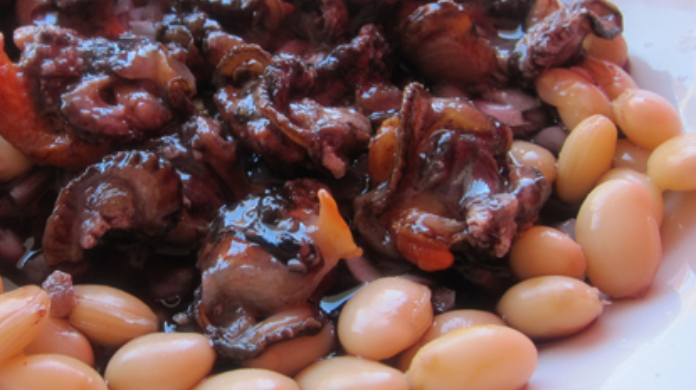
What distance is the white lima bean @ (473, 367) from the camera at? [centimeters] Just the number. 12.6
